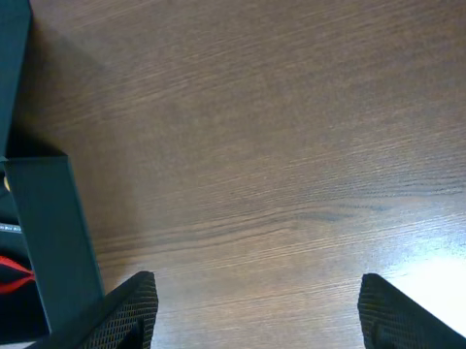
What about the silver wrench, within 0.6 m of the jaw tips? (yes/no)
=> Yes.
